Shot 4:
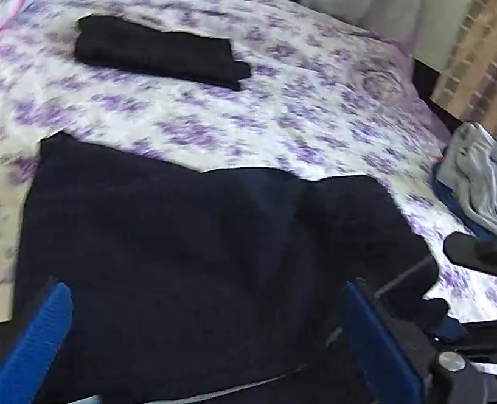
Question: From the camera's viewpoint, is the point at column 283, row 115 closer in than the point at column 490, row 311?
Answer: No

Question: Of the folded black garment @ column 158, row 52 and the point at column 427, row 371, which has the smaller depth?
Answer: The point at column 427, row 371

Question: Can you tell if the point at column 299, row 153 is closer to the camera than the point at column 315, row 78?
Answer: Yes

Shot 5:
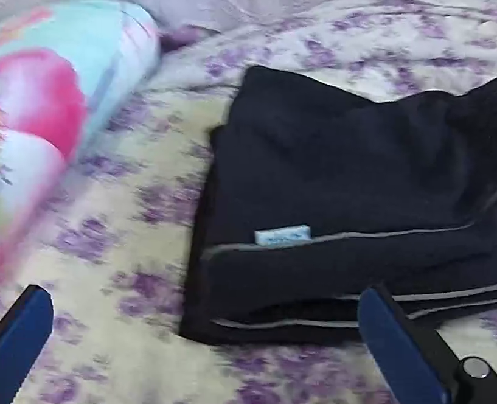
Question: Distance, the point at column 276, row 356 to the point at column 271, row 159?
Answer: Around 11.5cm

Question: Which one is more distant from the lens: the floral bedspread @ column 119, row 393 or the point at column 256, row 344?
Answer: The point at column 256, row 344

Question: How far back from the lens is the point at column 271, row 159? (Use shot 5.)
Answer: Around 22.7cm

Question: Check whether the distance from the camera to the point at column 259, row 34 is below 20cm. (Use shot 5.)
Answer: No

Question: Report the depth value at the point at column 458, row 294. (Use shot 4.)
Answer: Around 34.3cm

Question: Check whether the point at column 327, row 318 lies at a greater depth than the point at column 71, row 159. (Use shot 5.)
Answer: No

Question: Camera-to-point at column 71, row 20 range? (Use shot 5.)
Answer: Around 35.7cm

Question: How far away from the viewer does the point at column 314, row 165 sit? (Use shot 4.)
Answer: Around 46.6cm

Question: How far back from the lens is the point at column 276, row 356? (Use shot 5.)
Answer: Around 18.6cm

